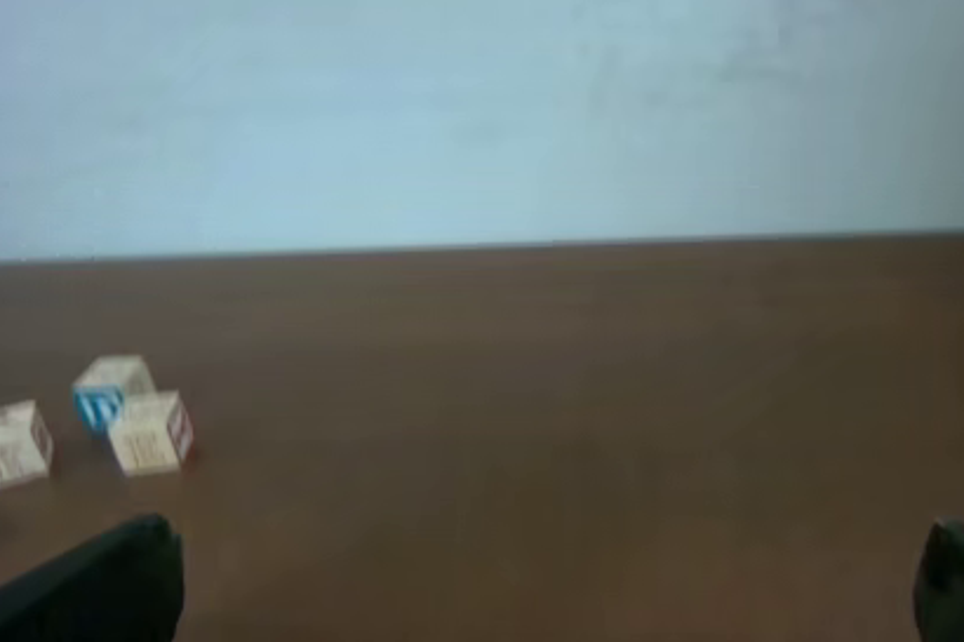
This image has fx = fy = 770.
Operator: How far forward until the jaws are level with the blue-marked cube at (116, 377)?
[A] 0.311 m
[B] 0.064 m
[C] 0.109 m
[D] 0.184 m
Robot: A
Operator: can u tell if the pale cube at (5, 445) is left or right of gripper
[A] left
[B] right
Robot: A
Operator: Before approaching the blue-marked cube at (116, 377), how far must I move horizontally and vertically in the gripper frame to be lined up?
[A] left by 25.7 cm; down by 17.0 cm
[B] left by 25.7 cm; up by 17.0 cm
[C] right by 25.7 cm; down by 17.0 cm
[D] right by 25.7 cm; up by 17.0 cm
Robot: A
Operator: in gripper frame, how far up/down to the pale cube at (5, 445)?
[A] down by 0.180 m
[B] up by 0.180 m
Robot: A
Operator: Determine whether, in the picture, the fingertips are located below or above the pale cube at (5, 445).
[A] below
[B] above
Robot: A
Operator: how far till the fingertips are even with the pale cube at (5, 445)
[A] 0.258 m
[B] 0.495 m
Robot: A
